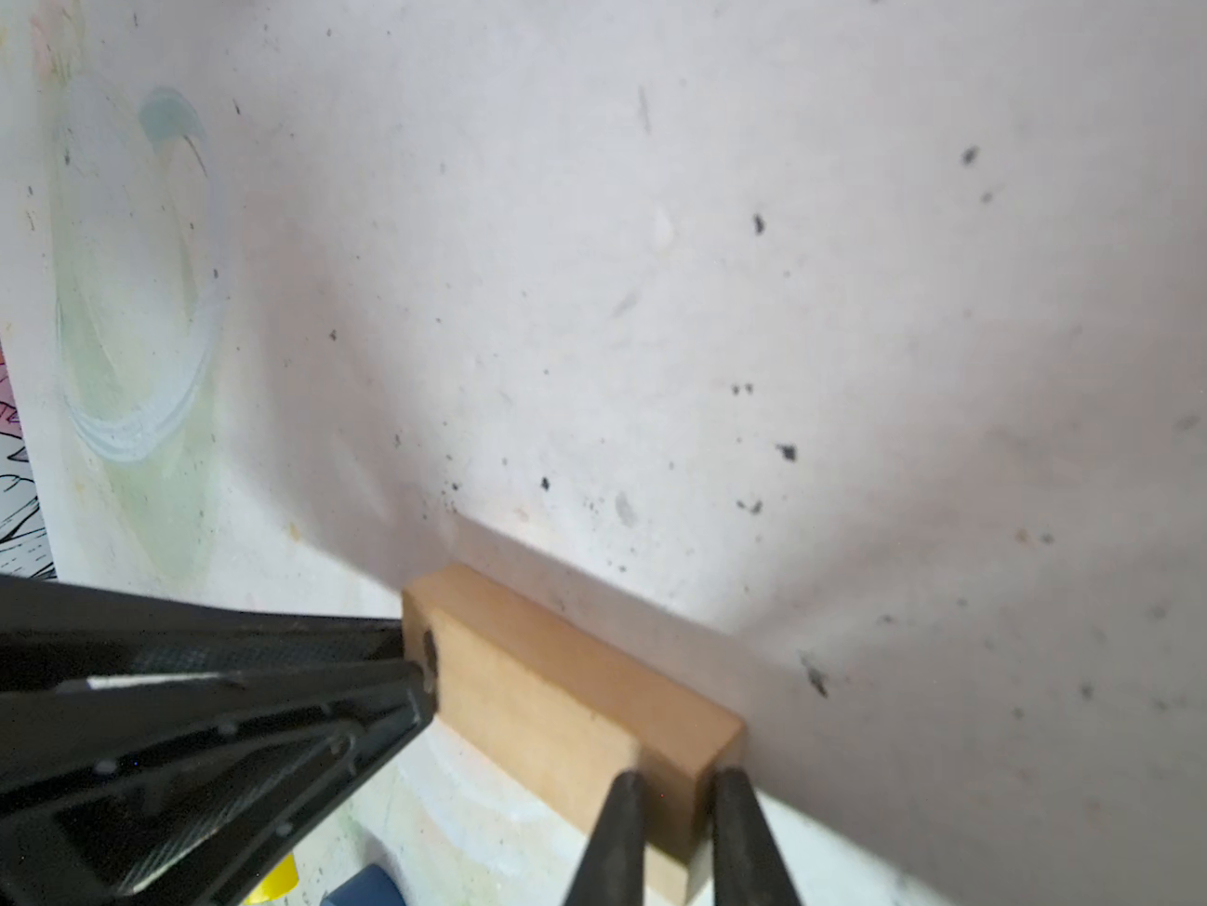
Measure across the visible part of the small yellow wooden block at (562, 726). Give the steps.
Actual span ≈ 3.0 cm
Edge pixels: (519, 780), (621, 652)
Apparent span = √((621 - 519)² + (780 - 652)²) = 164 px
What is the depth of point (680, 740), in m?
0.095
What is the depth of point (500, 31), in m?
0.104
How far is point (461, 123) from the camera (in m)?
0.113
